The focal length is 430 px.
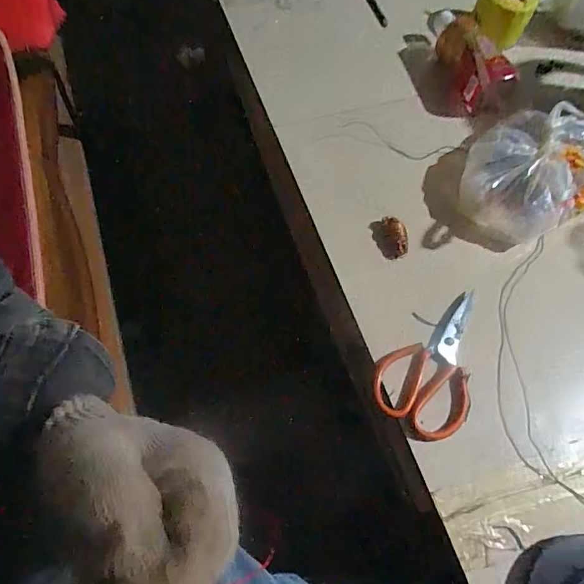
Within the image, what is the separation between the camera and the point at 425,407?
491 mm

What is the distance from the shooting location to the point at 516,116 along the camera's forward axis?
65.7 cm

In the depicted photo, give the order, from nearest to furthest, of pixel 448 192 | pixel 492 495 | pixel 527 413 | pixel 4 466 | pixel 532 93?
1. pixel 4 466
2. pixel 492 495
3. pixel 527 413
4. pixel 448 192
5. pixel 532 93

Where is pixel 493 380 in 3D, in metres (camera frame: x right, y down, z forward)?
(0.236, 0.107, 0.513)

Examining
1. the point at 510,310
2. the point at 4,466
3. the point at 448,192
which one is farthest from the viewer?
the point at 448,192

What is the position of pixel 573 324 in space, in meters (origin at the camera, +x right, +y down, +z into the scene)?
(0.353, 0.045, 0.562)

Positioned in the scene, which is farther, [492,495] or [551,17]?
[551,17]

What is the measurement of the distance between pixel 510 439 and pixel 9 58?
3.268 ft

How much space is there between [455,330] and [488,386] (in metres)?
0.074

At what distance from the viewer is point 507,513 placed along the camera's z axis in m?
0.447

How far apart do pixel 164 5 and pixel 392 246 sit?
0.800 m

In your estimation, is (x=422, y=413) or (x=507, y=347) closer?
(x=422, y=413)

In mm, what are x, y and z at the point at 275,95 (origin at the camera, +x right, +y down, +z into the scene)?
(-35, -391, 914)

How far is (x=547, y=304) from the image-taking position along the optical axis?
0.570m

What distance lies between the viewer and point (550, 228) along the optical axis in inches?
23.10

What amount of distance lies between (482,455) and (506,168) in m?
0.364

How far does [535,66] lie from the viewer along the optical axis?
772mm

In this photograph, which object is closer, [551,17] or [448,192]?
[448,192]

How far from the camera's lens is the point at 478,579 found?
1.378 ft

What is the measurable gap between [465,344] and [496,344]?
0.133 feet

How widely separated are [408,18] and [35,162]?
708 millimetres

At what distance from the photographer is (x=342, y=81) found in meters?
0.862

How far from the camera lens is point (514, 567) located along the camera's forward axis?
1.386 feet
